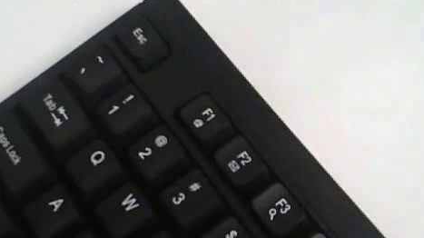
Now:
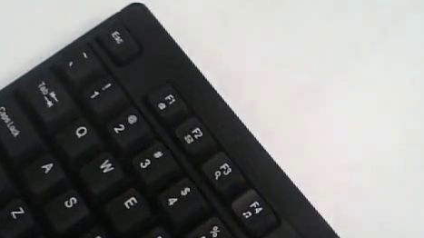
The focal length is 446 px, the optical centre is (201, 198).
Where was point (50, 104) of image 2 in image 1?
[58, 122]
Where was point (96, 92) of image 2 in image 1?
[115, 106]
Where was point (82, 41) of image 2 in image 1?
[96, 41]
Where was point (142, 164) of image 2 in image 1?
[176, 200]
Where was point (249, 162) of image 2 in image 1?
[313, 195]
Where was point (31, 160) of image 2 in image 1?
[35, 194]
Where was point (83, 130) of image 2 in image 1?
[100, 155]
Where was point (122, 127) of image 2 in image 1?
[148, 151]
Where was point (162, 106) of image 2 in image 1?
[199, 124]
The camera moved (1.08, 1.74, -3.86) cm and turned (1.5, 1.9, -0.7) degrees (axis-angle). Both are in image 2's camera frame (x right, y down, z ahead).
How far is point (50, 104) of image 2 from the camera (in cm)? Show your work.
Match in image 1: (58, 122)
Lens distortion: small
Without the rotation = (58, 122) rotated by (-1.5, -1.9, 0.7) degrees = (43, 131)
Parallax in y = 131 - 104 = 27 px
Pixels from centre = 131 - 198 = -67 px
Depth = (focal length * move down - pixels from centre * move ahead) / parallax = (446 * 1.74 - (-67) * (-3.86)) / 27 = (776.04 - 258.62) / 27 = 517.42 / 27 = 19.2 cm
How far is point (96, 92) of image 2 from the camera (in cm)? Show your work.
Match in image 1: (115, 106)
Lens distortion: small
Without the rotation = (115, 106) rotated by (-1.5, -1.9, 0.7) degrees = (101, 116)
Parallax in y = 116 - 92 = 24 px
Pixels from centre = 116 - 198 = -82 px
Depth = (focal length * move down - pixels from centre * move ahead) / parallax = (446 * 1.74 - (-82) * (-3.86)) / 24 = (776.04 - 316.52) / 24 = 459.52 / 24 = 19.1 cm
